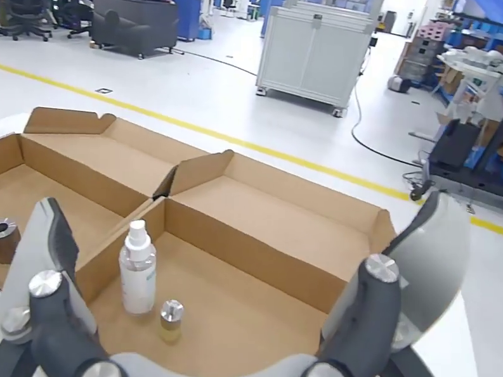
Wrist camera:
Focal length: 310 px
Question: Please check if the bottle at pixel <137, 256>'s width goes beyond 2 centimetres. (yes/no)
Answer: Yes.

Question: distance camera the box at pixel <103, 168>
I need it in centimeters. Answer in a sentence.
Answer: By my estimate, the box at pixel <103, 168> is 50.6 centimetres from the camera.

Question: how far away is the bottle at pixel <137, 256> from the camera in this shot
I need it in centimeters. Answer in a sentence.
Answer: Along the camera's viewing axis, the bottle at pixel <137, 256> is 32.3 centimetres out.

